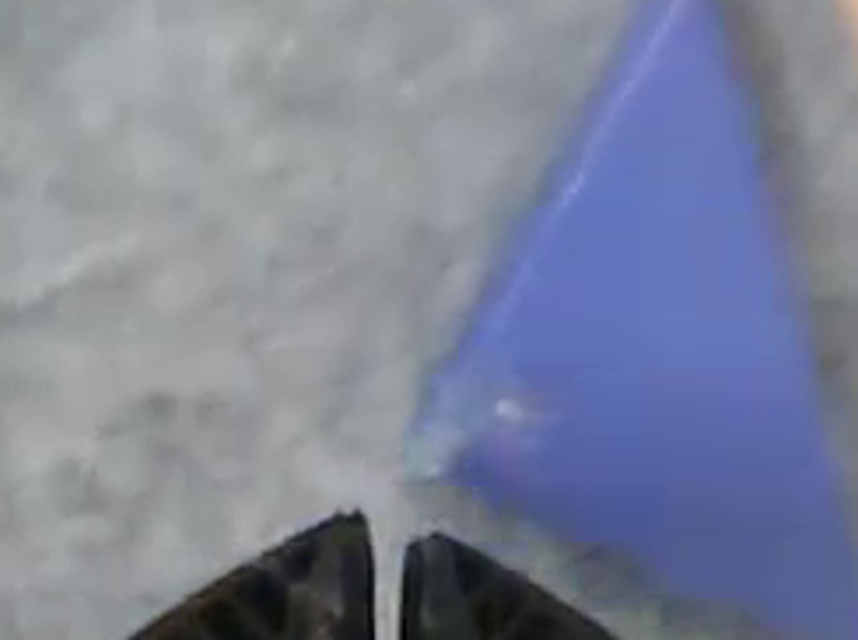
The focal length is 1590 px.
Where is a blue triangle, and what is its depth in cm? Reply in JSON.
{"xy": [625, 396], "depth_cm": 13.9}
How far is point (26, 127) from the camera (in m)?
0.131
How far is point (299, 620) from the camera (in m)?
0.111
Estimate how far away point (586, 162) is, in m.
0.129
